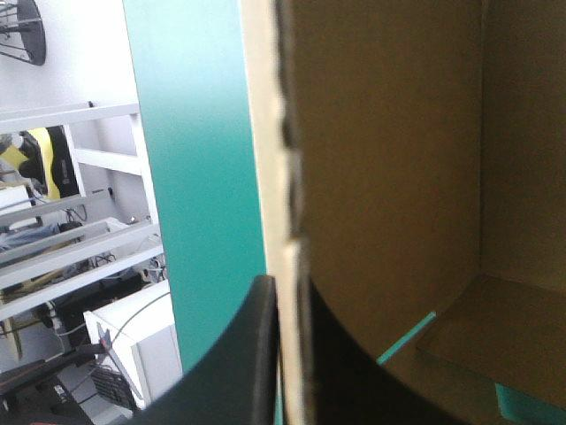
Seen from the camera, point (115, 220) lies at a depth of 109.1in.
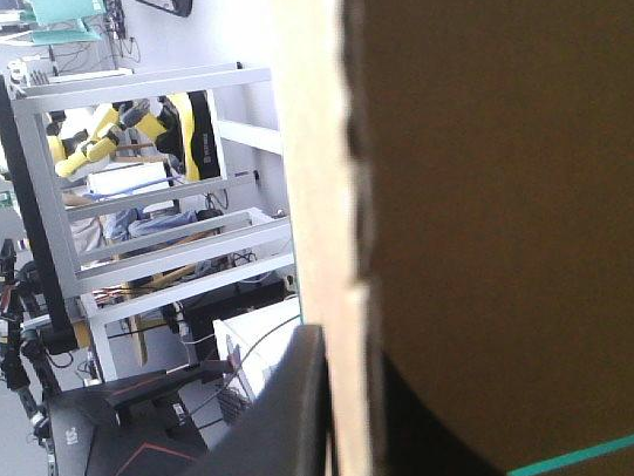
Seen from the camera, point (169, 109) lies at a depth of 139.5in.
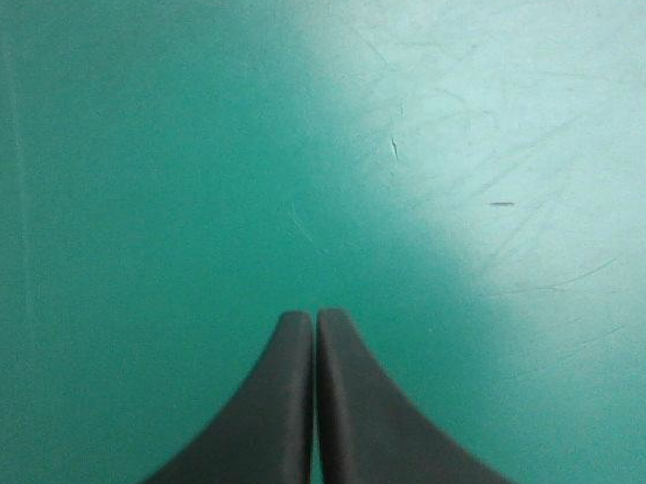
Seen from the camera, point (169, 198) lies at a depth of 10.6in.
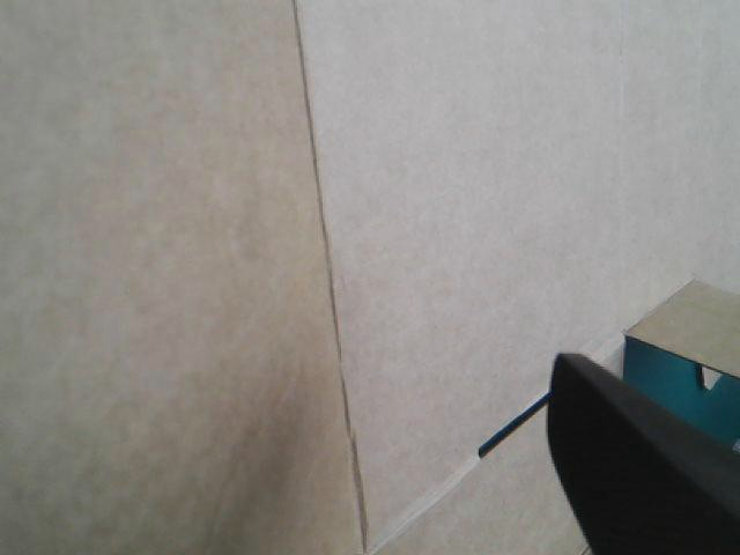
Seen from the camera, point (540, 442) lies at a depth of 9.6in.
